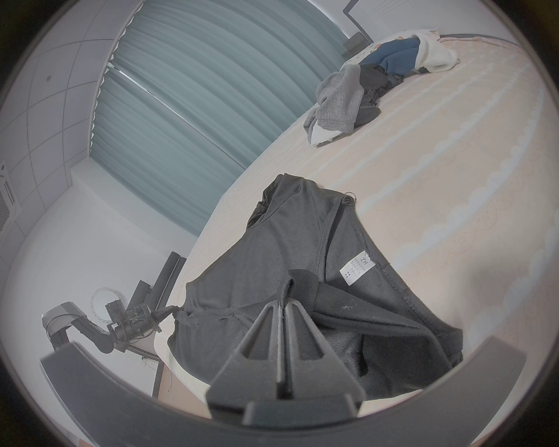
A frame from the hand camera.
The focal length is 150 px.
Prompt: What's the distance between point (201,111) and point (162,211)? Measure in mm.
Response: approx. 1667 millimetres

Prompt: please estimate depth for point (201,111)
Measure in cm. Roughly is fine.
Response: approx. 121 centimetres

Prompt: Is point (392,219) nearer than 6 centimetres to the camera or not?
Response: no

